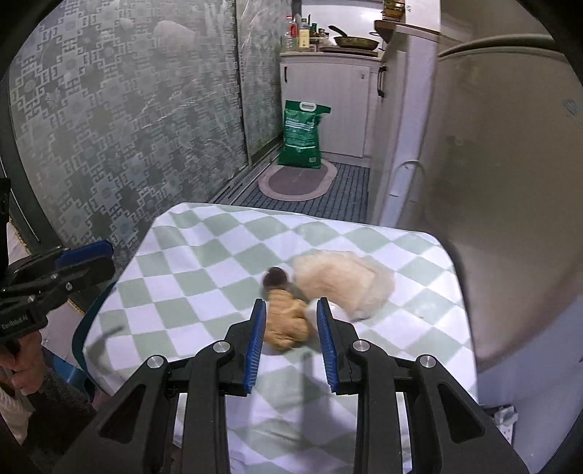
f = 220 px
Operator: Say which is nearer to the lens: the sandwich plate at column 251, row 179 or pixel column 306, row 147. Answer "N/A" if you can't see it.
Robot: N/A
Operator: is there a tan crumpled scrap here
Robot: yes
Operator: How far into the scene is the pale fluffy wad at column 343, row 277, counting from the camera? (Unit: cm) Digits only. Answer "N/A" if you can't see it.
Robot: 16.0
